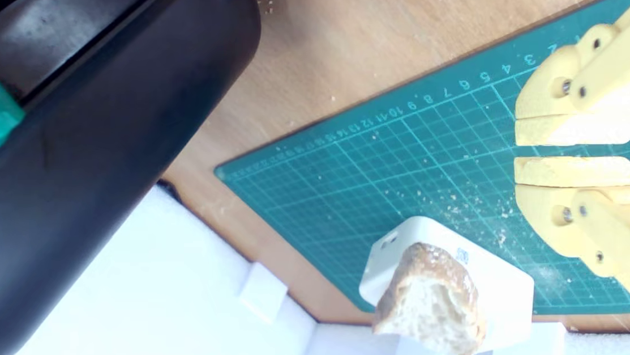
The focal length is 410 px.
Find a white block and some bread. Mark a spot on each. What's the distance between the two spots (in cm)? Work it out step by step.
White block: at (264, 290), depth ≈ 66.0 cm
Bread: at (428, 311), depth ≈ 37.2 cm
Difference in the image plane ≈ 17.4 cm
Depth difference = 66.0 - 37.2 = 28.8 cm
Distance = √(difference in the image plane² + depth difference²) = √(17.4² + 28.8²) = 33.6 cm
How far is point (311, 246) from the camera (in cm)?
55.6
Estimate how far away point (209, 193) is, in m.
0.576
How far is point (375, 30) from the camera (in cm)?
29.9
